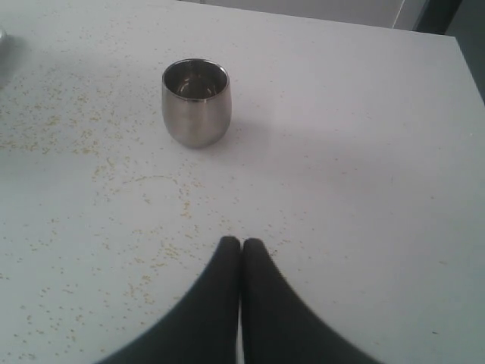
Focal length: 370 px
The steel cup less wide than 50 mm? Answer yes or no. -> no
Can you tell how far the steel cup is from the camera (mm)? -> ~356 mm
